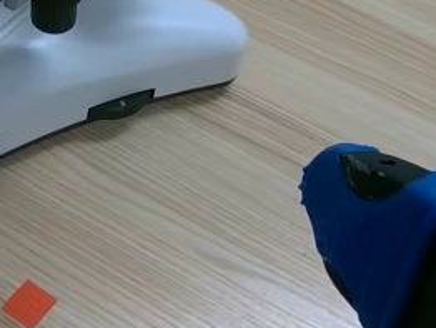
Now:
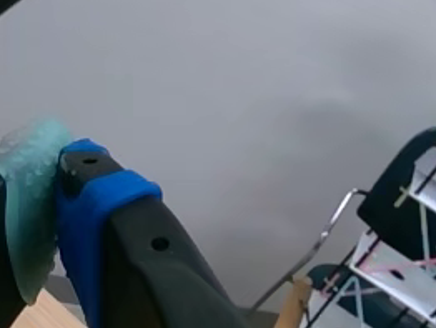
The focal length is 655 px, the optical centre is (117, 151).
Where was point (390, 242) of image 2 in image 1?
out of view
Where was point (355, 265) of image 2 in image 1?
out of view
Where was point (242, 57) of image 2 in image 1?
out of view
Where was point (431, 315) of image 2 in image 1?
out of view
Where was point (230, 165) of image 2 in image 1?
out of view
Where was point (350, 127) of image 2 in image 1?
out of view
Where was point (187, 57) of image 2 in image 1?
out of view
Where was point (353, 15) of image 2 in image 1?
out of view
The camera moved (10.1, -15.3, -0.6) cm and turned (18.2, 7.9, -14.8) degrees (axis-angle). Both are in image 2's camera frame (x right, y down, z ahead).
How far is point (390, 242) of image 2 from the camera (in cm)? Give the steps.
In image 1: out of view, so can't triangulate
Estimated depth ≈ 112.9 cm
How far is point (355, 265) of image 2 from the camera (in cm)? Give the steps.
In image 1: out of view, so can't triangulate
Estimated depth ≈ 103.3 cm
